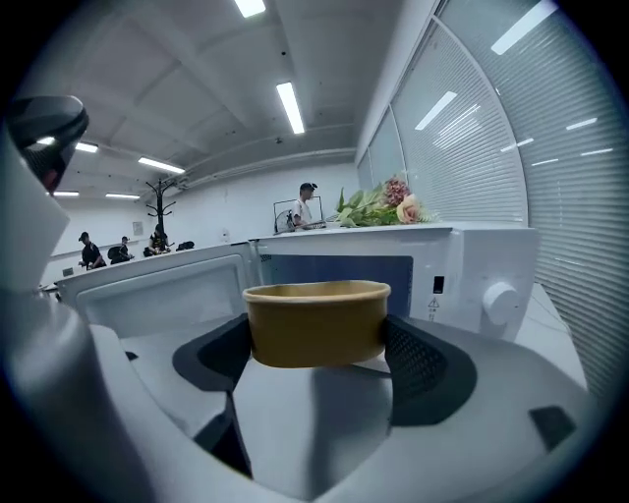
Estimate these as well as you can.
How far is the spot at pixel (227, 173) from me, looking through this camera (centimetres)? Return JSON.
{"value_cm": 389.7}
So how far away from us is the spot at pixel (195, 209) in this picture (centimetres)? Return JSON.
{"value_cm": 453.4}
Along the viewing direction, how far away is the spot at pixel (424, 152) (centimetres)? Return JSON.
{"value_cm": 106.8}
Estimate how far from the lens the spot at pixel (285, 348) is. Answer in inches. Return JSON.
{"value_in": 2.7}
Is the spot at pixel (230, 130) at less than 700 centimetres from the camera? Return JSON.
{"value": true}
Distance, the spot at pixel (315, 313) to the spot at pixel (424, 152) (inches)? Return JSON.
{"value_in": 67.0}
